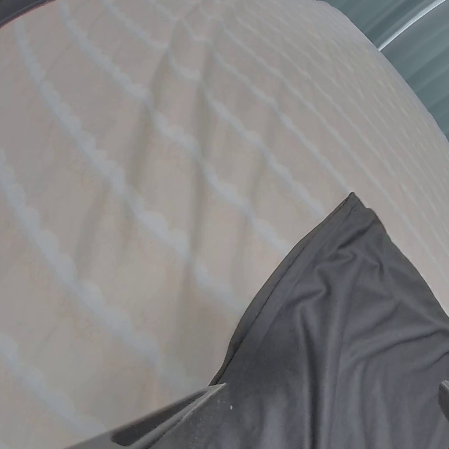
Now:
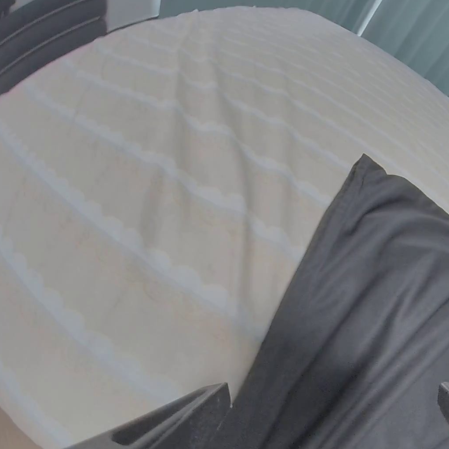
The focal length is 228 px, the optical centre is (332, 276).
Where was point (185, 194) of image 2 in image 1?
[128, 218]
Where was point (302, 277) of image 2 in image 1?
[235, 337]
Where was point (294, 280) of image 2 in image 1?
[226, 339]
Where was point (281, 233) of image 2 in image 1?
[222, 282]
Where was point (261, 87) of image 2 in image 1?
[250, 89]
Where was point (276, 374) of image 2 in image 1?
hidden
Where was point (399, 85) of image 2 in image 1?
[400, 115]
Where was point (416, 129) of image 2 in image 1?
[402, 168]
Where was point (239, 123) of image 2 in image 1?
[210, 133]
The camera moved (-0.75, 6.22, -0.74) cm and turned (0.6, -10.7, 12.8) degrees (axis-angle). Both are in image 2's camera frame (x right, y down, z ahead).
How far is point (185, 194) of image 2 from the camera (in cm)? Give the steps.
In image 1: (128, 218)
Lens distortion: too large to triangulate
Depth by eye ≈ 17.4 cm
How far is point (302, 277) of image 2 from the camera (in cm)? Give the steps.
In image 1: (235, 337)
Lens distortion: too large to triangulate
Depth by eye ≈ 18.7 cm
